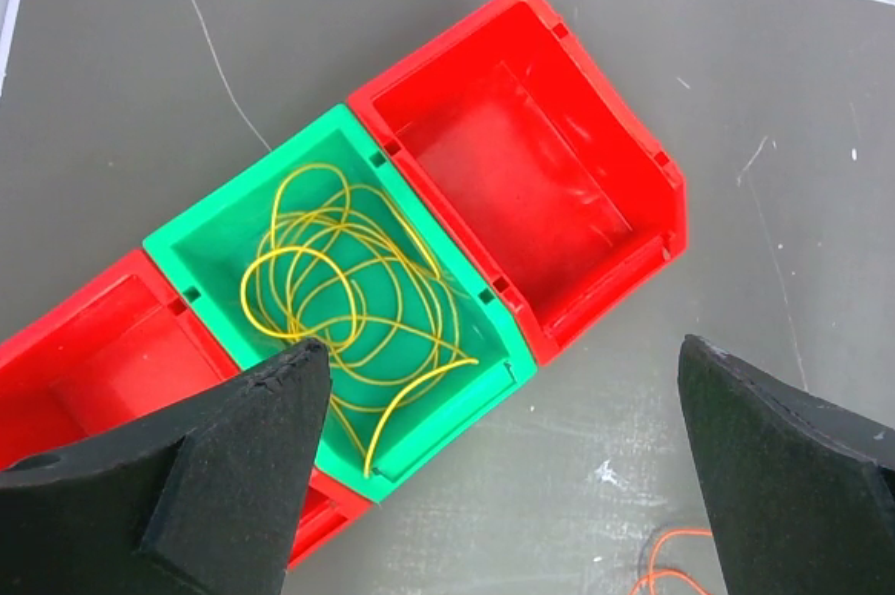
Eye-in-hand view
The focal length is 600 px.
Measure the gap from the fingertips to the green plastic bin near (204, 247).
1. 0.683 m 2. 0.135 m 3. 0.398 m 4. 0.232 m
4
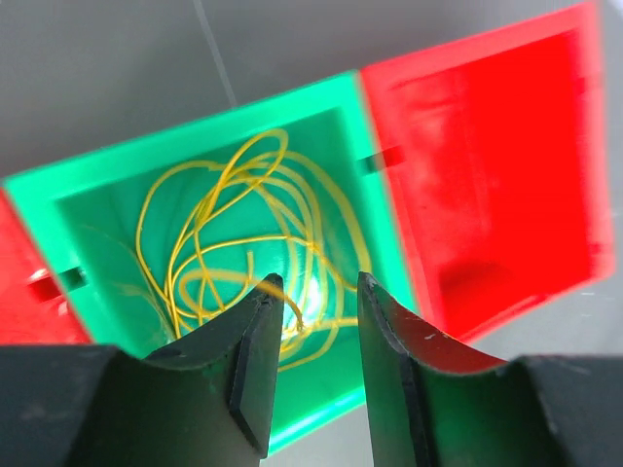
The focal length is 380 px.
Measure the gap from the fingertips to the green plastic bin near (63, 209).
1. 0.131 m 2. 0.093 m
2
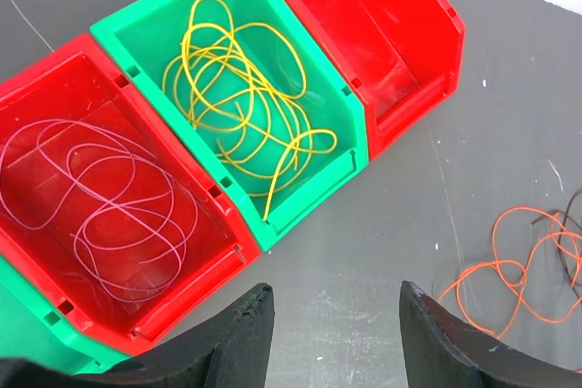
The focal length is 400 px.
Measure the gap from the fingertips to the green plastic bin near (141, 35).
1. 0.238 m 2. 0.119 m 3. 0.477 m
1
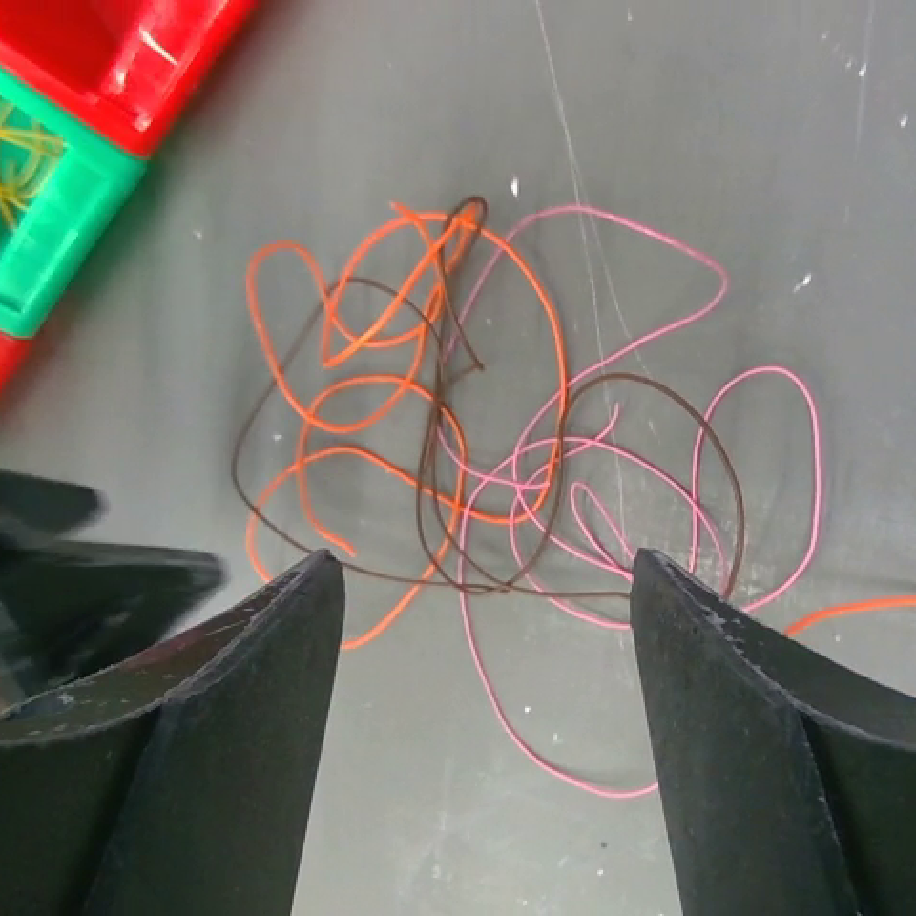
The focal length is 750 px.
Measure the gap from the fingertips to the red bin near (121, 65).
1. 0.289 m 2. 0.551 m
1
